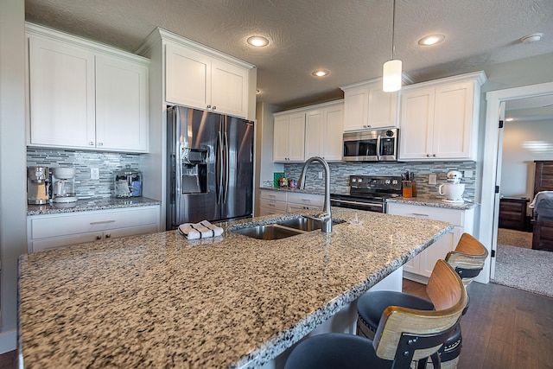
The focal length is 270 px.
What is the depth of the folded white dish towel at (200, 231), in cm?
127.6
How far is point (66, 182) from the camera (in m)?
2.316
